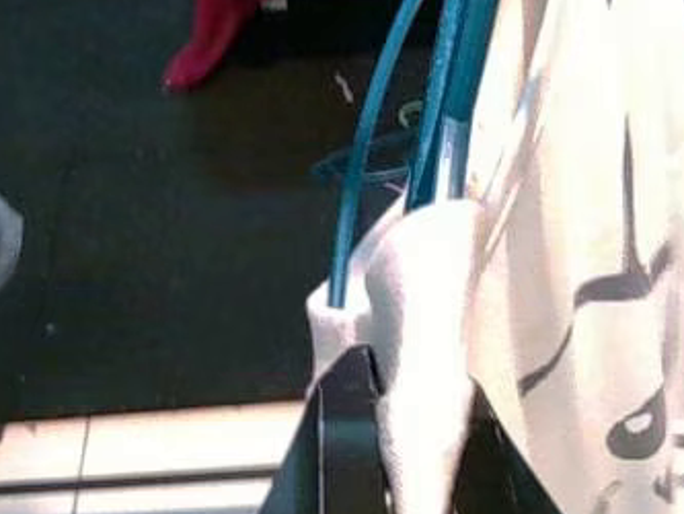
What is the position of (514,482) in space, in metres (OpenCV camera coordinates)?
(0.017, 0.022, 0.080)

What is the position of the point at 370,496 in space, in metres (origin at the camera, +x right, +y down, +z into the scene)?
(0.003, 0.021, 0.074)

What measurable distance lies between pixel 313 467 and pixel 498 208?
4.7 centimetres

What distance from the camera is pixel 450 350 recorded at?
88 mm

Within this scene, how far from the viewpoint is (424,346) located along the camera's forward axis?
0.087m

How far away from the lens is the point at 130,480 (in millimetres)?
891

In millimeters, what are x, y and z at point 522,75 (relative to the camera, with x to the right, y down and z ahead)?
(26, -27, 123)

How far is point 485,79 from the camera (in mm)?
120

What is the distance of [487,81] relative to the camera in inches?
4.71

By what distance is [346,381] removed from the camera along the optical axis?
8.8 centimetres

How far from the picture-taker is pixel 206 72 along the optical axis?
1283 mm

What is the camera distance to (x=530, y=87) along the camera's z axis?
0.118m

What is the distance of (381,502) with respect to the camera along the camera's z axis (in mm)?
74

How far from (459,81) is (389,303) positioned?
0.130 ft
